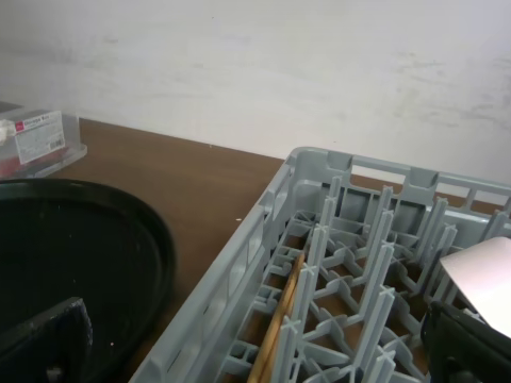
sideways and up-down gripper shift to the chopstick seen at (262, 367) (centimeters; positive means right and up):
+0.7, -14.7
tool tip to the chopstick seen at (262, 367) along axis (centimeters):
10.0
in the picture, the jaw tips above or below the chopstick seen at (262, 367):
above
